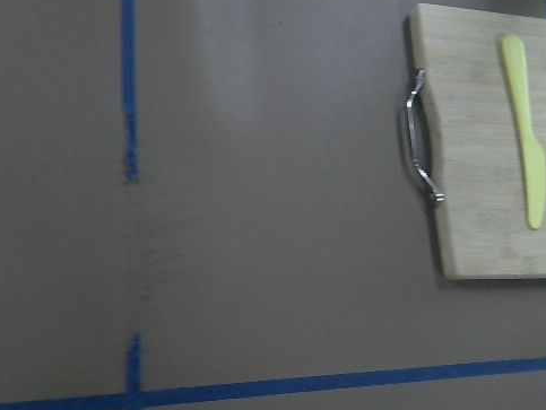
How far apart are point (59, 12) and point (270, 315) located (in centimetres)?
27.4

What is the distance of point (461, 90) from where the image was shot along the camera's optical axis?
439mm

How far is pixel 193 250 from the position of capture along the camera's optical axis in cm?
37.5

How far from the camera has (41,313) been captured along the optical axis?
0.345 meters

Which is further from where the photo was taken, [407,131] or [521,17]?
[521,17]

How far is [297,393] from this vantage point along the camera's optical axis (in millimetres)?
365

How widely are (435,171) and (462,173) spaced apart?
2.1 centimetres

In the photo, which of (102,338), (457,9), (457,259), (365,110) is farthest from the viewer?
(457,9)

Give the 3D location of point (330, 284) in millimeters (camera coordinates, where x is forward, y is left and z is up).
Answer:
(390, -43, -59)

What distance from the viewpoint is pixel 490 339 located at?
40.5cm

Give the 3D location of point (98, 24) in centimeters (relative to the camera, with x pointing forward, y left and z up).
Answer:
(40.2, 13.2, 13.7)

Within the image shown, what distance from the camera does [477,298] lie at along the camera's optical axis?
0.412 meters

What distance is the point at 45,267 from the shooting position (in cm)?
35.2

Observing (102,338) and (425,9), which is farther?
(425,9)

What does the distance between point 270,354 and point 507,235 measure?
20.9 cm

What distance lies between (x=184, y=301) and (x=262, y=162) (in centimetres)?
11.9

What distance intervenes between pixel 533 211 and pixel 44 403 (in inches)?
15.15

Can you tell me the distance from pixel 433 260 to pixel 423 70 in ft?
0.525

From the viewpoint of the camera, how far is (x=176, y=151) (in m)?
0.390

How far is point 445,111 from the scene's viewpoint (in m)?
0.431

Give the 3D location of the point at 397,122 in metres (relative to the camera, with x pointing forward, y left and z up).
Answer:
(0.435, -0.103, 0.069)

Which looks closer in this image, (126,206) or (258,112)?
(126,206)

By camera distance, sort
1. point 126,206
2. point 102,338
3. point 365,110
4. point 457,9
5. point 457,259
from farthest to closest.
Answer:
1. point 457,9
2. point 365,110
3. point 457,259
4. point 126,206
5. point 102,338
